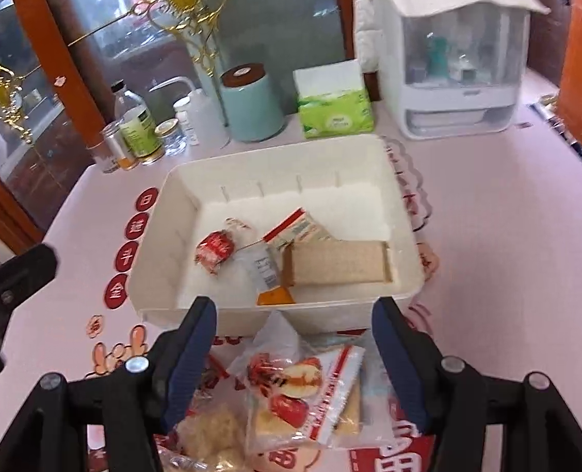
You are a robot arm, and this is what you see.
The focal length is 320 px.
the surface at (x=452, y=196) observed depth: 16.5 in
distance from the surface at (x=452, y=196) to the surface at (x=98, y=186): 28.7 in
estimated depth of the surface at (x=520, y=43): 13.5 in
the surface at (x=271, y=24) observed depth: 20.6 in
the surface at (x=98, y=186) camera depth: 25.2 in
